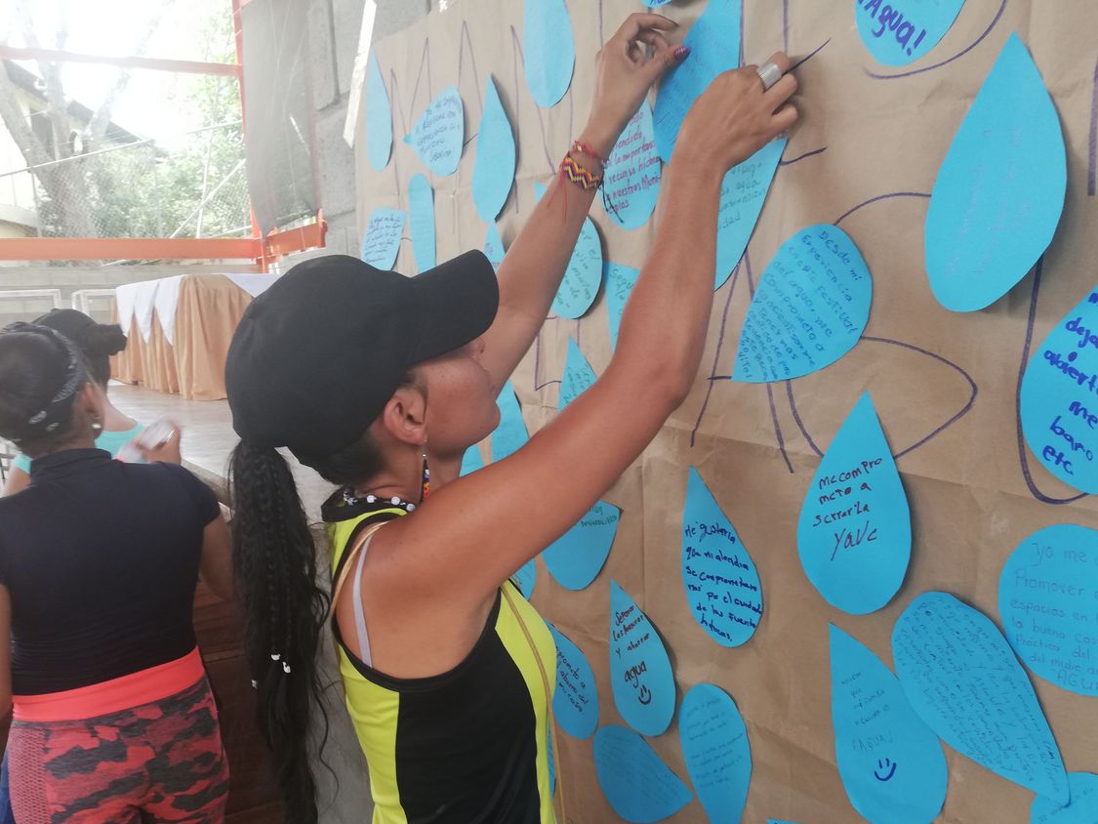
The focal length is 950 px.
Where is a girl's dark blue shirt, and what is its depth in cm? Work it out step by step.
Pixel: (93, 565)
Edge pixels: (13, 691), (173, 464)
Size in the image = sqrt((173 - 13)^2 + (691 - 464)^2) = 278 px
Real size: about 41.3 cm
Depth = focal length * real size / size in the image = 950 * 41.3 / 278 = 141.1 cm
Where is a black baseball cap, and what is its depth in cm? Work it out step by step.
Pixel: (345, 345)
Edge pixels: (231, 408), (492, 267)
Size in the image = sqrt((492 - 231)^2 + (408 - 267)^2) = 297 px
Real size: about 28.0 cm
Depth = focal length * real size / size in the image = 950 * 28.0 / 297 = 89.6 cm
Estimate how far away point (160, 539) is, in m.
1.466
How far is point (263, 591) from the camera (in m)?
1.016
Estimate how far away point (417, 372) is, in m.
0.935
